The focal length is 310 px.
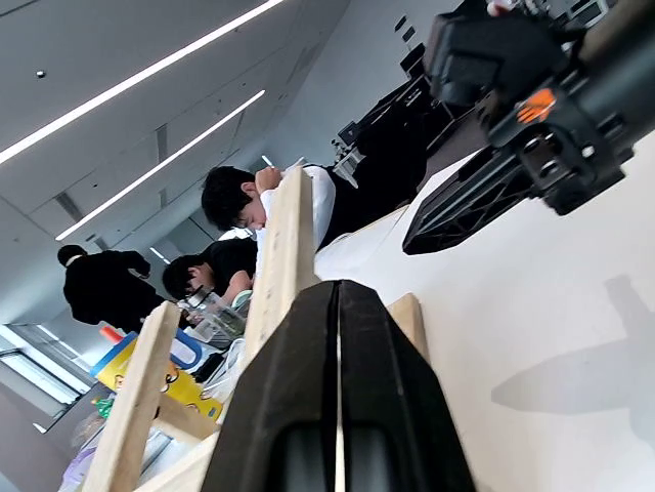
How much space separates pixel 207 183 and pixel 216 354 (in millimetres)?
546

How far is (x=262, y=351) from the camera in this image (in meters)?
0.067

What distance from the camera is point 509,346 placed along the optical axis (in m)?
0.220

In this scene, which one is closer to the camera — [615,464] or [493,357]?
[615,464]

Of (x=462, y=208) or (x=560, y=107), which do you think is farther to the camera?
(x=462, y=208)

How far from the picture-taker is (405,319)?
0.306 m

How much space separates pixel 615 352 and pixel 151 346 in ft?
0.994

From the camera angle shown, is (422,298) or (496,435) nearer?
(496,435)

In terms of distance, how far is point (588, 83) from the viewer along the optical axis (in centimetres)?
13.1

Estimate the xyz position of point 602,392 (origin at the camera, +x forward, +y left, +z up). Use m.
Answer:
(0.160, -0.139, -0.064)

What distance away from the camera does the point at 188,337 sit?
0.594 m

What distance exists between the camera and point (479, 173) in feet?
0.541

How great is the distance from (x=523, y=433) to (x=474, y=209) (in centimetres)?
12.7

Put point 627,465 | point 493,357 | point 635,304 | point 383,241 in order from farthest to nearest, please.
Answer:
1. point 383,241
2. point 493,357
3. point 635,304
4. point 627,465

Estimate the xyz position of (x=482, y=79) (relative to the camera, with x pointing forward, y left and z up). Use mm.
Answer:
(145, -69, 88)

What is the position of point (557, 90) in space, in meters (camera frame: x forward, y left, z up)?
(0.134, -0.096, 0.077)

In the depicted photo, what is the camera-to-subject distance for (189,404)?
1.693 feet

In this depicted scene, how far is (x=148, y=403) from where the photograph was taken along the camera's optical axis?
0.212m

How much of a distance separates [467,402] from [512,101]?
18.1cm

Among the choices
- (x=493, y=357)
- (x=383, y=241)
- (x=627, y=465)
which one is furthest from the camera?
(x=383, y=241)

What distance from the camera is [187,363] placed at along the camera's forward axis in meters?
0.578

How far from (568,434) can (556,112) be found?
6.14 inches

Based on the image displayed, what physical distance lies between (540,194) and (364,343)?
146 millimetres
